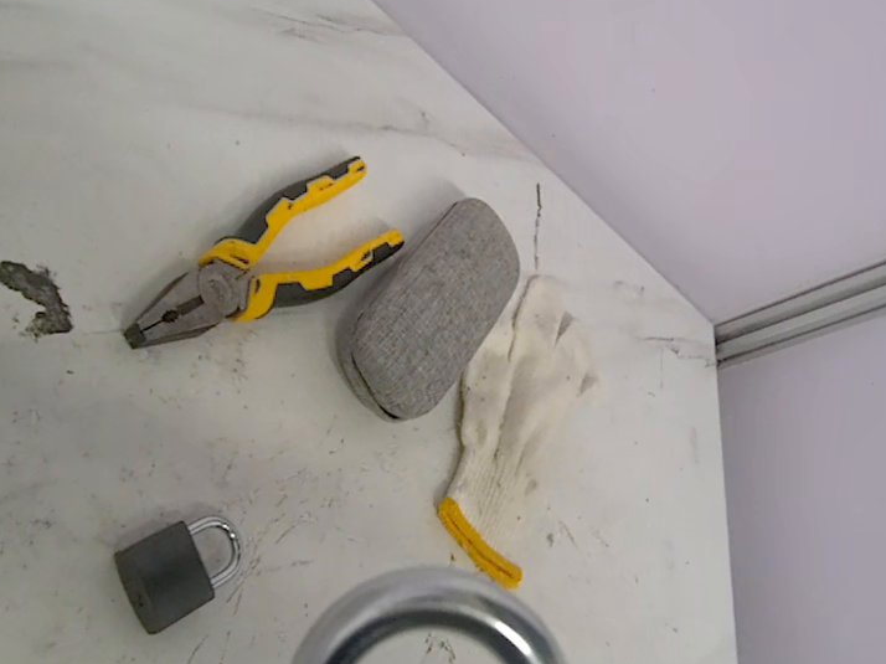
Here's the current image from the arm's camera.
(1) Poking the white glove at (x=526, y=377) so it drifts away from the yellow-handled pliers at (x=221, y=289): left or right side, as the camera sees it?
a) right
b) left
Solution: b
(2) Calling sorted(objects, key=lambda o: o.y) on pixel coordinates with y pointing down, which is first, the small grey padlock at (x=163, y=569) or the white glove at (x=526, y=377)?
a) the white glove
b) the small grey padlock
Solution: a
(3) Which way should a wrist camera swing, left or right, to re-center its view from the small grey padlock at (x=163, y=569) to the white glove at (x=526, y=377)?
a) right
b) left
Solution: a
